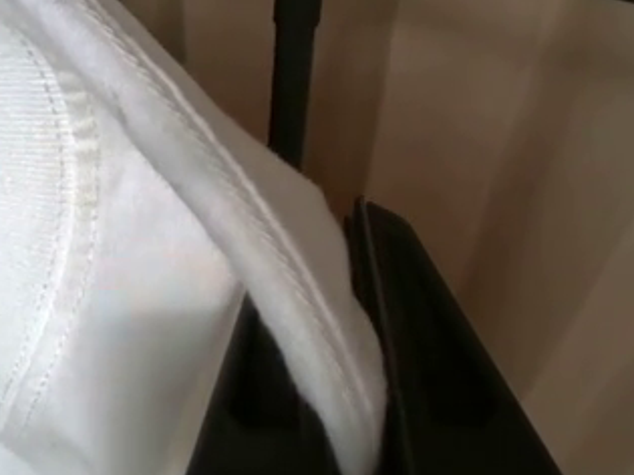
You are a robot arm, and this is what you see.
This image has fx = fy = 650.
The camera depth at the spot at <415, 137> is 0.64 meters.
The camera depth at the spot at <604, 55> is 0.54 meters.
The estimated distance from the spot at <500, 188> to the spot at <622, 125> is 0.13 meters.
In the real scene, the spot at <415, 137> and the spot at <604, 55> are separated by 0.18 meters, point to point.
The distance from the camera to the spot at <622, 125> is 0.57 meters.
The distance between the camera and the spot at <500, 188> comes out to 0.66 meters.
The spot at <256, 27> appears at a camera distance of 0.59 meters.
